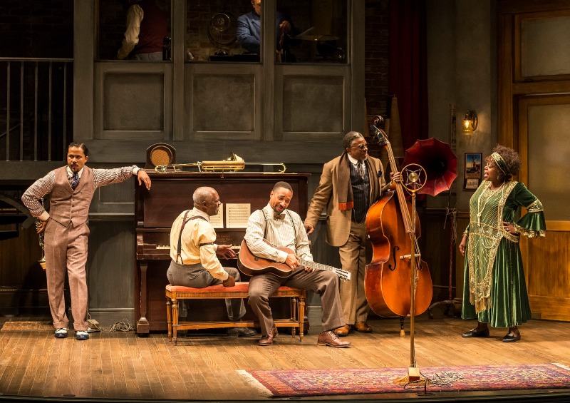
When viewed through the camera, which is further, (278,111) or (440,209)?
(440,209)

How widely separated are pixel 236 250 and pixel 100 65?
6.67ft

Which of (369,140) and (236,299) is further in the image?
(369,140)

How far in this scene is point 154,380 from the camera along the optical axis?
5656 mm

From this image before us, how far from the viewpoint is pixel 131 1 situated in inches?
317

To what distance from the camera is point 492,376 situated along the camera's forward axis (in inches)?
224

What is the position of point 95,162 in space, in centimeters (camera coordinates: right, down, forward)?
(-163, -34, 781)

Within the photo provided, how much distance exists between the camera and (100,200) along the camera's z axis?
25.7ft

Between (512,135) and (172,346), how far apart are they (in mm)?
3950

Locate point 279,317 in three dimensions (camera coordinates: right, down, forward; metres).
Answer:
(-0.05, 1.00, 7.83)

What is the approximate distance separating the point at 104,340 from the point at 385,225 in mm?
2414

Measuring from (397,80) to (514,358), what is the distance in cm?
413

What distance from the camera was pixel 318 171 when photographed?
26.6 ft

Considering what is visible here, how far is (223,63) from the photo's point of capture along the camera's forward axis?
798 centimetres

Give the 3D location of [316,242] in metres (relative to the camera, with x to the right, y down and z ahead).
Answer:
(0.28, 0.36, 8.05)

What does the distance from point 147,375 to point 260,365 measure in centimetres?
79

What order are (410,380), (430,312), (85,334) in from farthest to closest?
1. (430,312)
2. (85,334)
3. (410,380)

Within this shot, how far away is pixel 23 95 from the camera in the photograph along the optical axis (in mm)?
9797

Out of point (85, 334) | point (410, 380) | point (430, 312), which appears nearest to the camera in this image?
point (410, 380)

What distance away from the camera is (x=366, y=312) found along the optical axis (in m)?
7.79

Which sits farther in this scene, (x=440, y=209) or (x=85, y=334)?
(x=440, y=209)

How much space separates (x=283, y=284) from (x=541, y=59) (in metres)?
3.51

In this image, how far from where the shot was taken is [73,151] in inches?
290
